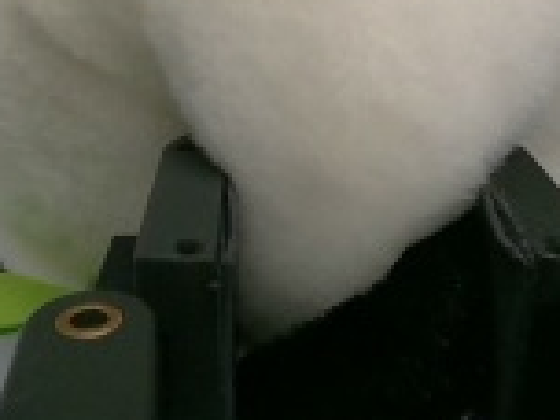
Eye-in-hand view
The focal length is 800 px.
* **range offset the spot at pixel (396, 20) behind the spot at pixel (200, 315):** 2.5 cm
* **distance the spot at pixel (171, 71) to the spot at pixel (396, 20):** 3.0 cm
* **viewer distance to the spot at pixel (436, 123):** 8.6 cm
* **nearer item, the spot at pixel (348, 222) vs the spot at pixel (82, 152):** The spot at pixel (348, 222)
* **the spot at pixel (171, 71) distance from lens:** 9.4 cm
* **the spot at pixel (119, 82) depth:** 10.2 cm
